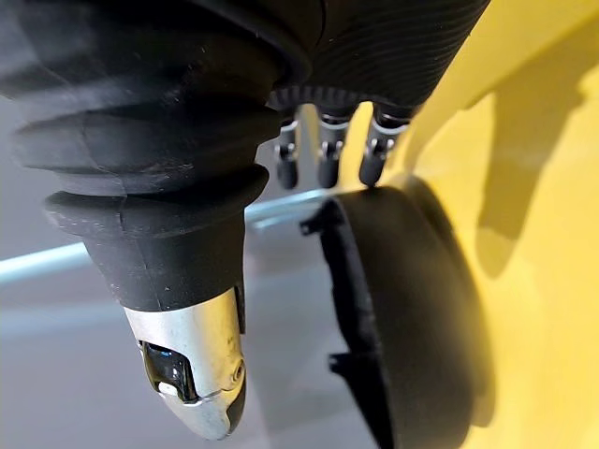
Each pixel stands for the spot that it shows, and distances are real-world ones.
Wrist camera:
**The spot at (511, 257) and the spot at (243, 147): distance? Roughly is fine. Answer in a sentence.**
That's roughly 157 mm.

**The spot at (238, 215) and the spot at (508, 148): distance? Roughly is fine. Answer in a sentence.**
That's roughly 144 mm.

**The spot at (505, 209) and the spot at (568, 50): distance? Roughly is fine. Answer in a sentence.**
That's roughly 73 mm.

**What's the camera depth reading for the spot at (243, 147)? Roughly is fine. Tell me briefly.**
Somewhere near 63 mm.

**Can you tell how far the spot at (568, 50) is from the camera? Roughly is fine. Answer in a sentence.**
It's about 105 mm away.

**Of the two, the spot at (197, 228) and the spot at (505, 209), which one is farther back? Answer in a sentence.**
The spot at (505, 209) is further away.

**What is the depth value of the spot at (238, 215)? Roughly is fine. Answer in a sentence.**
The depth is 74 mm.

